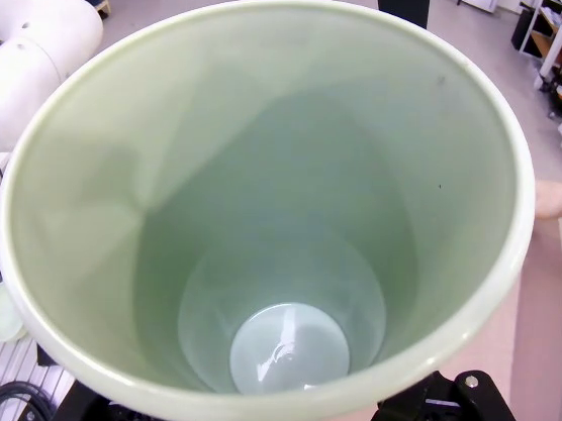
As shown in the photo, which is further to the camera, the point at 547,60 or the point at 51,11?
the point at 547,60

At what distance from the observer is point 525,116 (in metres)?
1.858

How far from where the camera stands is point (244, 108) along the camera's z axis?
122mm

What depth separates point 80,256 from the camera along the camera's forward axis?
3.52 inches

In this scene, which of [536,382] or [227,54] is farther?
[536,382]

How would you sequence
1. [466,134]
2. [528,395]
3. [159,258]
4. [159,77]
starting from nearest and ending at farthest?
1. [466,134]
2. [159,77]
3. [159,258]
4. [528,395]

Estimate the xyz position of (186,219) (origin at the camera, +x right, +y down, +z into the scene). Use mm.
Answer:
(-36, 3, 135)

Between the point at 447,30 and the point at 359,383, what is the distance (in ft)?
9.750

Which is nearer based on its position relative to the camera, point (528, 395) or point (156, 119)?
point (156, 119)

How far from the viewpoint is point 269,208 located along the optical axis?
0.490ft

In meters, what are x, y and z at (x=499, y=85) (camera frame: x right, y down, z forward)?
(1.431, -0.826, 2.010)

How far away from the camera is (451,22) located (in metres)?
2.445

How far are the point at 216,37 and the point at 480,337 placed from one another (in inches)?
16.90

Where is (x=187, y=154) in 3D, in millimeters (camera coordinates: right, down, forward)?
(-32, -19, 124)

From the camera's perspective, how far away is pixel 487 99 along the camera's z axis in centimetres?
7.5

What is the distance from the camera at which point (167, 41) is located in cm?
10.1

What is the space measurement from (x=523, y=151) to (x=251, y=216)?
0.108 meters

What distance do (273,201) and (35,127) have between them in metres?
0.093

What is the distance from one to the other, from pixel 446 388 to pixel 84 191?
0.386 feet

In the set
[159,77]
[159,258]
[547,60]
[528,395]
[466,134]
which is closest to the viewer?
[466,134]

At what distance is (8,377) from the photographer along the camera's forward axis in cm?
47.4

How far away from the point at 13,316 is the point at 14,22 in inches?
18.25

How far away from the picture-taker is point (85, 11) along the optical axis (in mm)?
408
